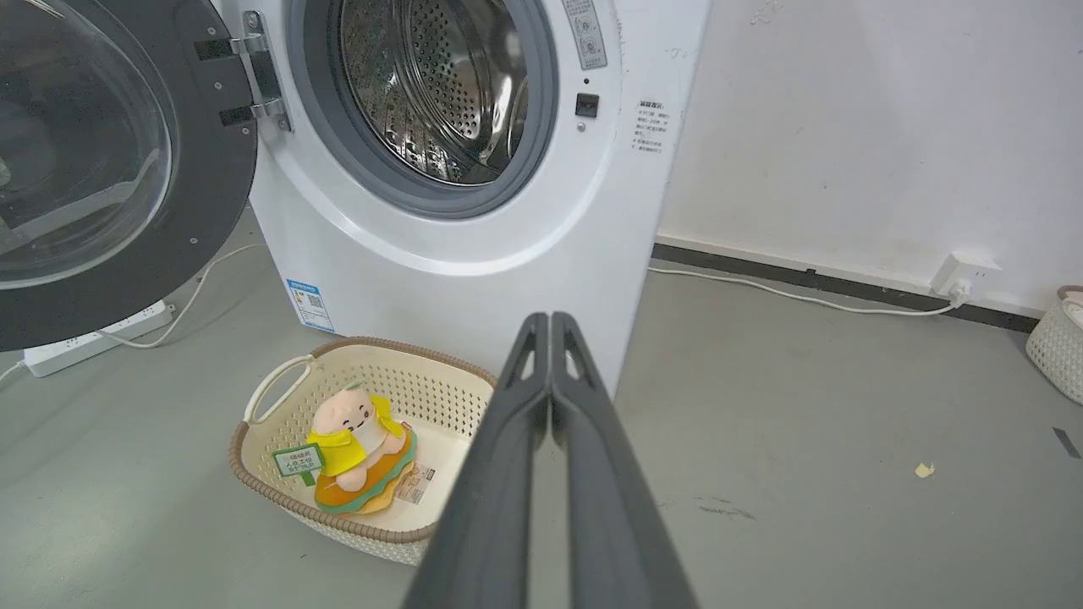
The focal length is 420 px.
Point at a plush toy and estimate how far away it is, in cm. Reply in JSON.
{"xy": [366, 442], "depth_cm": 51.5}
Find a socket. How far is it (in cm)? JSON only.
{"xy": [968, 269], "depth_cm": 83.4}
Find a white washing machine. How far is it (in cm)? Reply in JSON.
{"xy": [460, 123], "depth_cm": 84.9}
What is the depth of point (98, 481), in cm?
56.9
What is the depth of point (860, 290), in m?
0.960
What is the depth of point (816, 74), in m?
0.755
